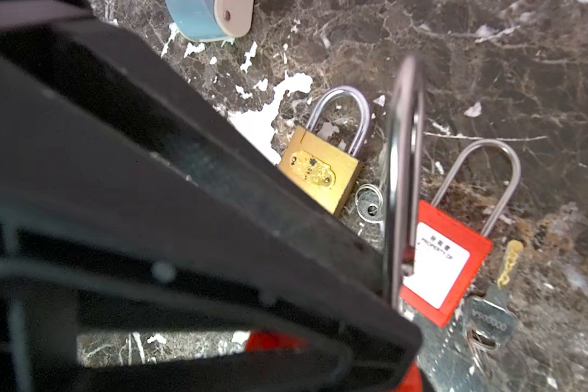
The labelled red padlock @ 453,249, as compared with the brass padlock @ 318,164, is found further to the right in the image.
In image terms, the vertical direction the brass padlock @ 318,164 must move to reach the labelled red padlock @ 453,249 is down.
